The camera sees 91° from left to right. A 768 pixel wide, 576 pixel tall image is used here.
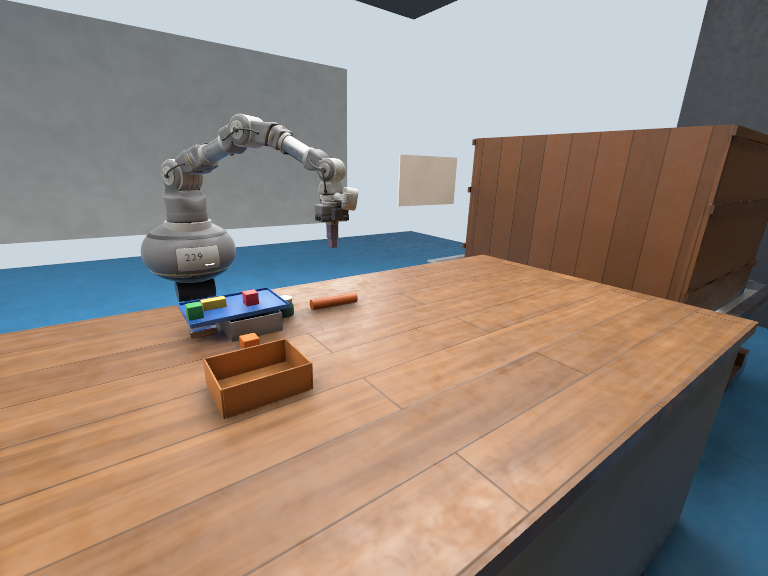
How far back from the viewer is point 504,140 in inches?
86.31

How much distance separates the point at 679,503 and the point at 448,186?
6.063 ft

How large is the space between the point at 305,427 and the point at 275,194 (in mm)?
8188

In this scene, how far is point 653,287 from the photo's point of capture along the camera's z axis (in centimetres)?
169.9

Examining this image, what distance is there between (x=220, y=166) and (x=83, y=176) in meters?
2.194

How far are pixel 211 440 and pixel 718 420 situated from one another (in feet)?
8.820

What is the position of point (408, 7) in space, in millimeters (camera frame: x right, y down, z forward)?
(406, -4645, 6198)

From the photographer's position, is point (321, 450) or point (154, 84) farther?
point (154, 84)

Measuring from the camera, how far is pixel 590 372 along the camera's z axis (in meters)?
0.885

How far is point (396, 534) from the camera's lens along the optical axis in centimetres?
47.9

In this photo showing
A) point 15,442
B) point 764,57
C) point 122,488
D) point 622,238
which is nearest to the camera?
point 122,488

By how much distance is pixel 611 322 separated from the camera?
46.79 inches

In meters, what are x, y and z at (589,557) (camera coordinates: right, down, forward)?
(0.443, 0.581, 0.807)

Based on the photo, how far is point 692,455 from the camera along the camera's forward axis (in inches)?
50.00

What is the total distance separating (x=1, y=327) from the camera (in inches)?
118.35

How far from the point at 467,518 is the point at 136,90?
8.132 metres

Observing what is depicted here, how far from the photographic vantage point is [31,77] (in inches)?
220.12

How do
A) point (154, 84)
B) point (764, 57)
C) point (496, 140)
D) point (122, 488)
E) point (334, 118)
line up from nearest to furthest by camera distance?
point (122, 488) → point (496, 140) → point (764, 57) → point (154, 84) → point (334, 118)

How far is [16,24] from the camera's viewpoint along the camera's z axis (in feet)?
17.614

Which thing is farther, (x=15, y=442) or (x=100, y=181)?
(x=100, y=181)

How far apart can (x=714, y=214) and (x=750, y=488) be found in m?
1.226

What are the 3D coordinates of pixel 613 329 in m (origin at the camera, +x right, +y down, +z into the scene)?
(0.696, 0.126, 1.135)
